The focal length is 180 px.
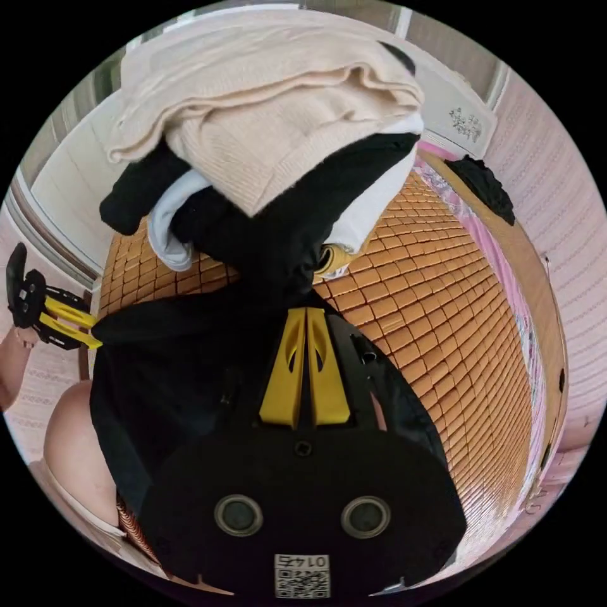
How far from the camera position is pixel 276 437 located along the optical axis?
0.154 feet

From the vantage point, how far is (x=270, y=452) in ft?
0.14

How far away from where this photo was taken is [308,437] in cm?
4.7

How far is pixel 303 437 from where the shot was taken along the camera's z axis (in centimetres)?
4.7

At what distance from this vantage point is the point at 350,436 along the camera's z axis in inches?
1.83
